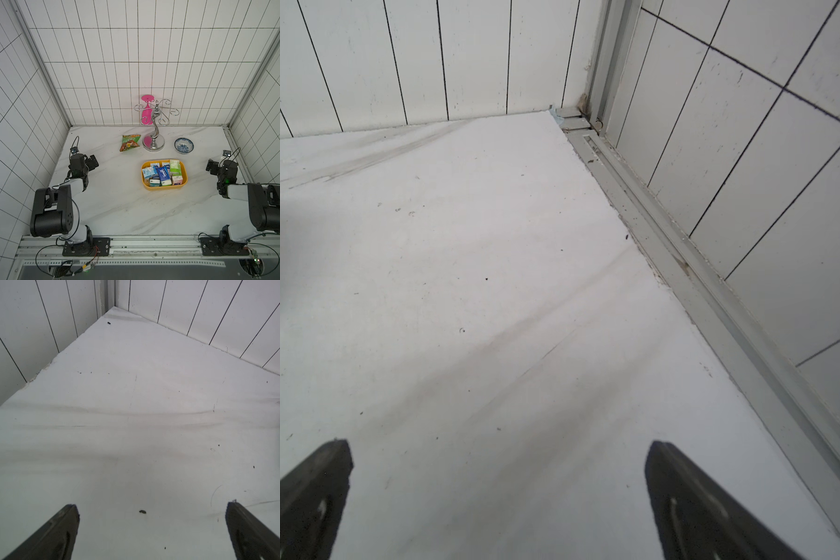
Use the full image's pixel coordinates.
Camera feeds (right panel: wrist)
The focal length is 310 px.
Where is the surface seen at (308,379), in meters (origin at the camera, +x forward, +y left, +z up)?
(0.155, 0.144, -0.053)

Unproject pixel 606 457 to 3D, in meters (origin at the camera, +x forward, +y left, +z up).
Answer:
(0.168, -0.022, -0.085)

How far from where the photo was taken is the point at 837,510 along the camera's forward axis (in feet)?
0.60

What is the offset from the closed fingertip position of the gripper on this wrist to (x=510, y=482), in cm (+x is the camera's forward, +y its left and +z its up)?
(5.7, 0.6, -4.1)

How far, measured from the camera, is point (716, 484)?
0.08 m

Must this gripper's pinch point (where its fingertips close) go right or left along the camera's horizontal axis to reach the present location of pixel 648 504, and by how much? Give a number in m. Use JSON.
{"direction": "right", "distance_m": 0.058}

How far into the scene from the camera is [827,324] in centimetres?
25.5

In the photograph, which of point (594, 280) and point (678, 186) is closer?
point (594, 280)

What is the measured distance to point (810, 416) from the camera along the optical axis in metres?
0.22

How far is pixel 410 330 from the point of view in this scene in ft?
0.61

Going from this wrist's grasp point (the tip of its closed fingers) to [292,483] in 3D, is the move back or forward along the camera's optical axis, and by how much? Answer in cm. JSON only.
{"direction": "back", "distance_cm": 2.9}

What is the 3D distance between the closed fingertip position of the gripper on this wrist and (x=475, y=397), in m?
0.08

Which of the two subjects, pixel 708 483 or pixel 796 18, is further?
pixel 796 18

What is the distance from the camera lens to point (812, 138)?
257mm

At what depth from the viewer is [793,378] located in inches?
9.21

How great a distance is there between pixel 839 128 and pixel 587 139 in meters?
0.23

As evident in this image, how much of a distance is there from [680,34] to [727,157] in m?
0.13

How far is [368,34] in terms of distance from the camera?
0.29 m

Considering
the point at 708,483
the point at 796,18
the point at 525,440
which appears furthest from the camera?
the point at 796,18

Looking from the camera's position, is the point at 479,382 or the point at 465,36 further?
the point at 465,36

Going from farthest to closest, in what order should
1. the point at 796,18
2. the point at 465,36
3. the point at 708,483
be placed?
the point at 465,36 → the point at 796,18 → the point at 708,483

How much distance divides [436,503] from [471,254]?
0.15 m

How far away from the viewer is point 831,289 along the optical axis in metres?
0.26

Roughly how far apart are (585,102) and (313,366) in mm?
432

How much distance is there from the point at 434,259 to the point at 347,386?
100mm

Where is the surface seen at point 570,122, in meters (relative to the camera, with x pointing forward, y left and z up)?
(0.423, -0.010, 0.192)

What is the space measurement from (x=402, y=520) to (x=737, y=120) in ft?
1.15
